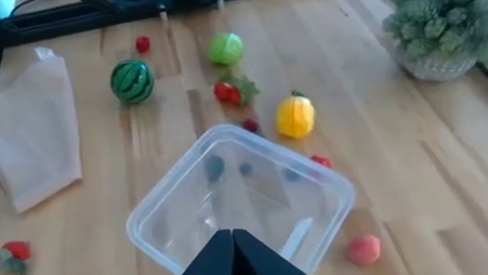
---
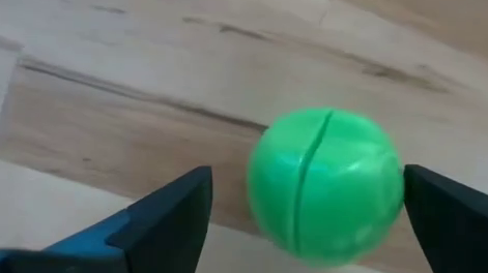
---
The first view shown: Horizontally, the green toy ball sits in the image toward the left.
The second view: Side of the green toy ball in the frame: right.
